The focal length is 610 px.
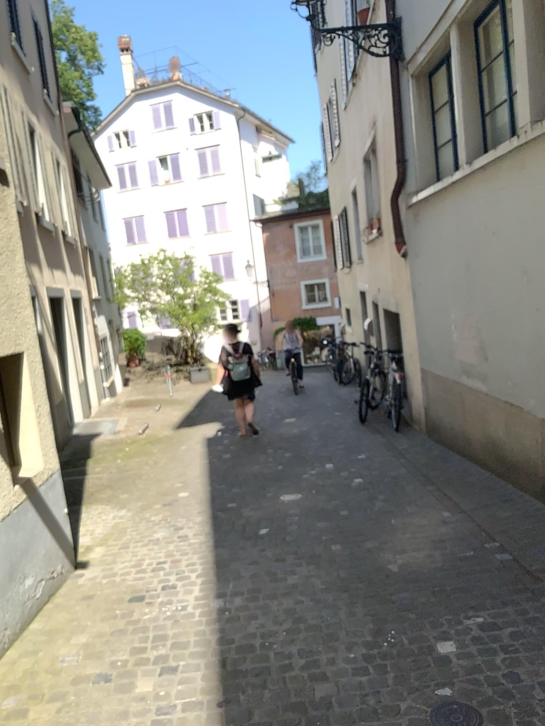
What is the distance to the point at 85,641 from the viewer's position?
3.09 meters

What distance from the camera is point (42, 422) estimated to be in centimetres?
412

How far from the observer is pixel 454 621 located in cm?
290

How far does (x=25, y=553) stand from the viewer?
344cm

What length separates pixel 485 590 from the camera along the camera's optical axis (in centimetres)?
318

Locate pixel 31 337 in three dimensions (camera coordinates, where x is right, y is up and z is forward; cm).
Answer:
(-155, 15, 391)

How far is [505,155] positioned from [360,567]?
2.94m

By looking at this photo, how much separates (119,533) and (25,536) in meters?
1.35

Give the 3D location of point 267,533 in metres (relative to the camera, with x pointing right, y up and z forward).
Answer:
(-0.05, -1.25, 4.43)

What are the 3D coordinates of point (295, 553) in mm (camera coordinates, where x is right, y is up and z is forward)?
(141, -1253, 3975)

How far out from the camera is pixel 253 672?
2.66m

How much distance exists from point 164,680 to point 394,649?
1024 millimetres

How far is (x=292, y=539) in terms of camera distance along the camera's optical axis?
4246 mm

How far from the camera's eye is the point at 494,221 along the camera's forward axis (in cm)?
448

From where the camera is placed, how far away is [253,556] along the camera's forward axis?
4.00 meters

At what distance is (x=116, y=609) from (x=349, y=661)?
1.42 meters

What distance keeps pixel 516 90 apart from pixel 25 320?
3553 millimetres
